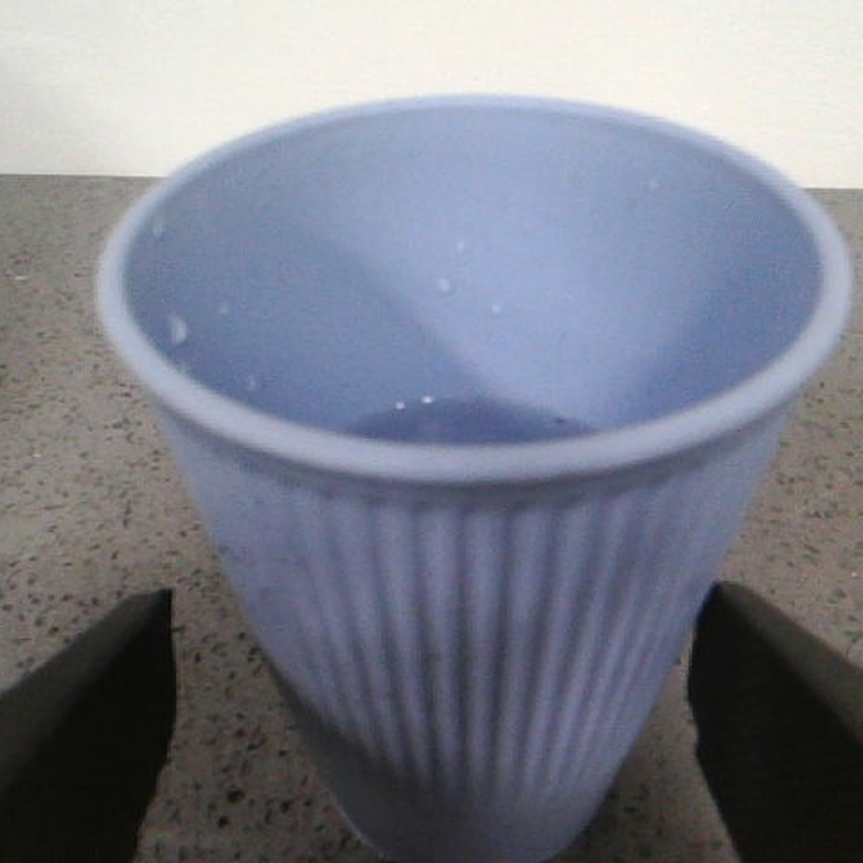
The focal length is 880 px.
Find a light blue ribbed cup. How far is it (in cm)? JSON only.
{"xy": [468, 610], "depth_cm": 8.4}
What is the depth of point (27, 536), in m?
0.215
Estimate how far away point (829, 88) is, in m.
0.327
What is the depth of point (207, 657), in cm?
18.6
